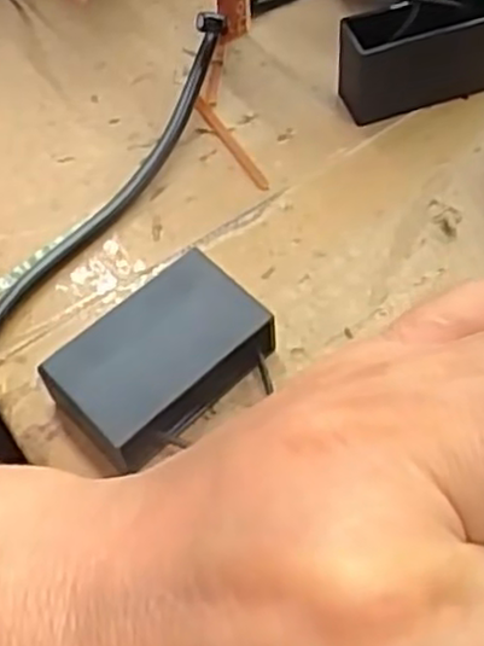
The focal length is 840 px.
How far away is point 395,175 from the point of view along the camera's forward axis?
243mm

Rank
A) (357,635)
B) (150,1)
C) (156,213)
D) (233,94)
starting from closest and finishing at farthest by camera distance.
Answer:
(357,635)
(156,213)
(233,94)
(150,1)

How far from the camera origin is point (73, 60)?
0.271 metres

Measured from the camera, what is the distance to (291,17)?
0.280 meters

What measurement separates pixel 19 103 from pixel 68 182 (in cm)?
3.8

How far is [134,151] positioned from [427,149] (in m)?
0.088

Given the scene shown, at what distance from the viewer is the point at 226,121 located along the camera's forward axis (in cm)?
25.5

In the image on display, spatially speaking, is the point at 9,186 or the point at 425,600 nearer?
the point at 425,600

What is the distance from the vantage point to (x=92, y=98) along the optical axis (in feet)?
0.859

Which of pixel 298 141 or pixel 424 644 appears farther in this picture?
pixel 298 141

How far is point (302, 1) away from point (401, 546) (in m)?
0.229

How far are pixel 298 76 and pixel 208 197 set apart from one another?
56 mm

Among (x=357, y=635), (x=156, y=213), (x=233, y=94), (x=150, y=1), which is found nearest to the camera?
(x=357, y=635)

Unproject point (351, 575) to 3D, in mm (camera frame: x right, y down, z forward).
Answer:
(12, 28, 97)

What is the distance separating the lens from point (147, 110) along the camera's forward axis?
258 mm

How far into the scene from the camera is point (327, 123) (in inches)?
9.96

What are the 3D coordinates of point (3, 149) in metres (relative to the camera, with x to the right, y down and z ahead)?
(-0.072, -0.052, 0.252)

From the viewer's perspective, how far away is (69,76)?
0.267 m

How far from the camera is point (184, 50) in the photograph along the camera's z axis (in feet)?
0.891

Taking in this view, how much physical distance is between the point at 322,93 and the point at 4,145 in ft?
0.325

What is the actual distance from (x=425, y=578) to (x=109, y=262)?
0.497ft

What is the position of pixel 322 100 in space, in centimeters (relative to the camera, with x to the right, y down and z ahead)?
(2.5, -7.0, 25.8)

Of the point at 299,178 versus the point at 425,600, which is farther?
the point at 299,178
